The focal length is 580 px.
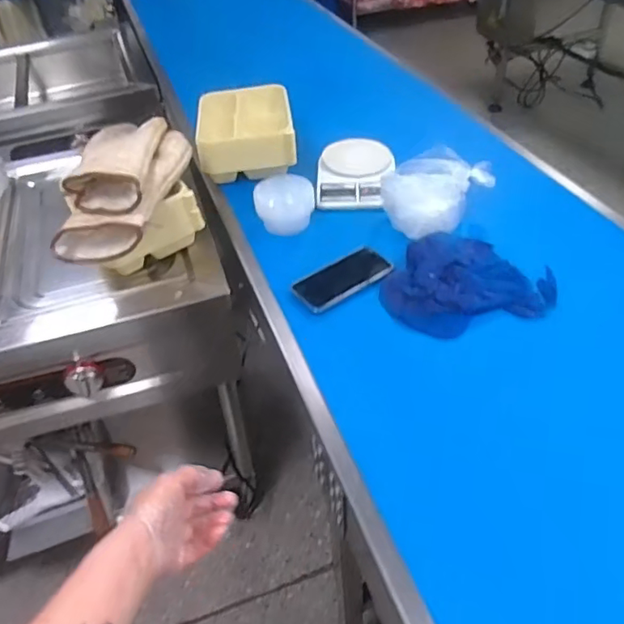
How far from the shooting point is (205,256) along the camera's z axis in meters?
1.030

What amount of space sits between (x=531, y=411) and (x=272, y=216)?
20.50 inches

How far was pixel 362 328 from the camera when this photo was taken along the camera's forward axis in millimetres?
829

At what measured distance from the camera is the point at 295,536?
1.392m

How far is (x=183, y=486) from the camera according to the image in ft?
1.589

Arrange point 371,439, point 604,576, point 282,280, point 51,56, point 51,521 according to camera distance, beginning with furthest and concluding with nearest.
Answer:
point 51,56 → point 51,521 → point 282,280 → point 371,439 → point 604,576

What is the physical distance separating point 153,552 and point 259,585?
1.027 metres

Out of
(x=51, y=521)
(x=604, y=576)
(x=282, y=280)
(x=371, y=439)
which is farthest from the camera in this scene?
(x=51, y=521)

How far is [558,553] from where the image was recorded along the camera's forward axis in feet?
2.261

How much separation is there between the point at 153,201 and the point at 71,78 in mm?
1605

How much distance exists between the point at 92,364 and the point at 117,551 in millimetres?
641

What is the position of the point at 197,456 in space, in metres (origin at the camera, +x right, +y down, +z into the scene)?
(-0.363, 0.457, 1.823)

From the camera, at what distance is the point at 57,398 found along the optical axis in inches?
39.11

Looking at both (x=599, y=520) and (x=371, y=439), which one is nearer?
(x=599, y=520)

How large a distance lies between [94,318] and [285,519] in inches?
28.89

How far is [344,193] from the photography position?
106.5 cm

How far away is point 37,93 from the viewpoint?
2077 millimetres

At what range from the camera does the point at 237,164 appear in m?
1.087

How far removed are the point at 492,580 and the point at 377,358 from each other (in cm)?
30.6

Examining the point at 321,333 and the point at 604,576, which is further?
the point at 321,333

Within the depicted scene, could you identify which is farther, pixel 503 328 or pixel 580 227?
pixel 580 227

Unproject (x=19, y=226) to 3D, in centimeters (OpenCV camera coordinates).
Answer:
(-58.1, -17.1, 112.9)

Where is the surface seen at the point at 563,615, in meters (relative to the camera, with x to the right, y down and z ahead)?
(0.285, 0.344, 0.663)
